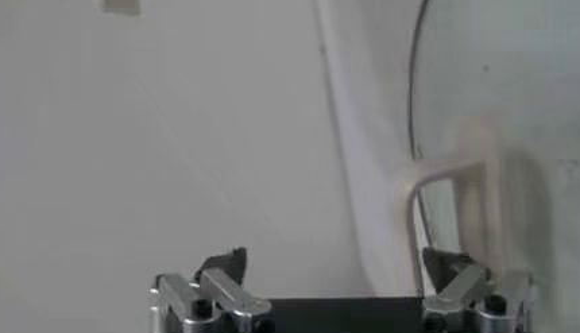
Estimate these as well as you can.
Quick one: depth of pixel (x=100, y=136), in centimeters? 59.1 cm
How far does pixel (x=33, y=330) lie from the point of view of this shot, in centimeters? 62.6 cm
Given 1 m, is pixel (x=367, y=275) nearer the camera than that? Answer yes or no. yes
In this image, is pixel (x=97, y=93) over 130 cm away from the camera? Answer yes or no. no
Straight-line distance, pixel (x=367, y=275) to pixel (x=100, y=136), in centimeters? 41.3 cm
